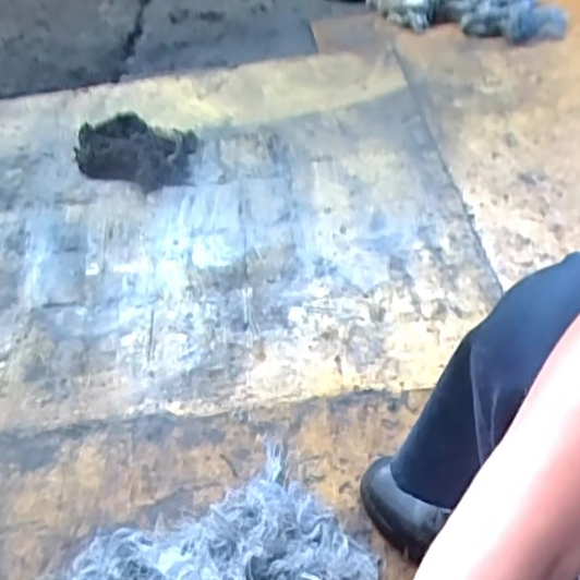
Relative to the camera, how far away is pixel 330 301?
101.5 centimetres

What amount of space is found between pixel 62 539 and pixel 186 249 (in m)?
0.536

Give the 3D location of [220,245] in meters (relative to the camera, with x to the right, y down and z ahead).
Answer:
(-0.128, -0.082, 1.150)

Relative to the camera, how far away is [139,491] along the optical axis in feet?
2.719

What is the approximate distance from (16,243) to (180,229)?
12.70 inches

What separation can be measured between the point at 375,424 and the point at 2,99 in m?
1.353

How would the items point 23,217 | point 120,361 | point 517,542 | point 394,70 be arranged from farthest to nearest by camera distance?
point 394,70 → point 23,217 → point 120,361 → point 517,542

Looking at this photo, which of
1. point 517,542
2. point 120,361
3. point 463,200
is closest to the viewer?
point 517,542

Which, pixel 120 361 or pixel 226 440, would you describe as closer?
pixel 226 440

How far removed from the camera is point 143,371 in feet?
3.154

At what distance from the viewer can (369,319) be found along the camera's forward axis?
97.7 centimetres

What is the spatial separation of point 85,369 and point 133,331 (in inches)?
3.75

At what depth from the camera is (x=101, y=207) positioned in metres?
1.256

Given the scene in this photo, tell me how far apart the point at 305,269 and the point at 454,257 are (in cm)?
25.1

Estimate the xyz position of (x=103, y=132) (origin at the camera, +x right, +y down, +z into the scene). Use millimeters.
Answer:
(-424, -358, 1409)

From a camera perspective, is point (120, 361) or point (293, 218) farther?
point (293, 218)

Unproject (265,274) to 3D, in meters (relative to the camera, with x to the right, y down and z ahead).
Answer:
(-0.043, -0.028, 1.083)

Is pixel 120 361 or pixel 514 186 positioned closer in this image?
pixel 120 361

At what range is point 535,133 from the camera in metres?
1.216

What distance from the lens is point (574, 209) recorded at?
42.02 inches

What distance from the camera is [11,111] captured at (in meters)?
1.591

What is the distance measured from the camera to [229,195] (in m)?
1.238

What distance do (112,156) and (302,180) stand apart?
0.429 meters
